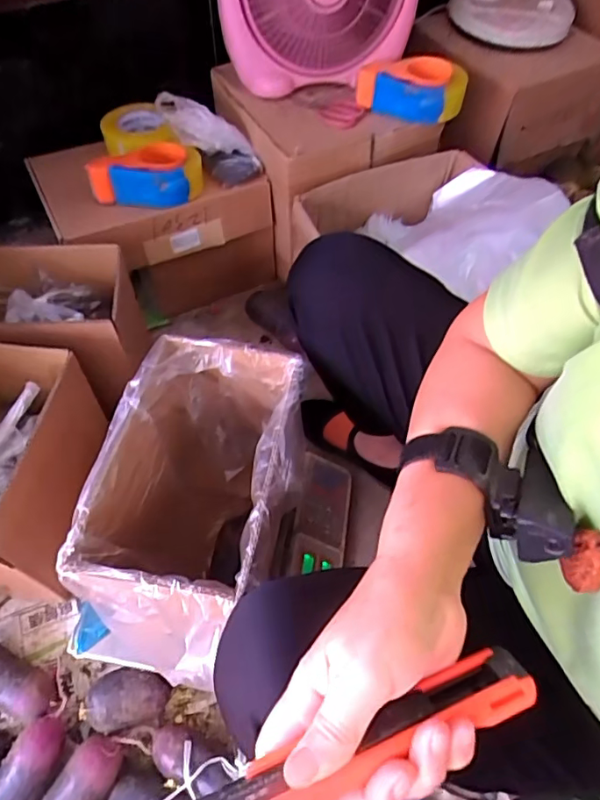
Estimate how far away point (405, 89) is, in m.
0.788
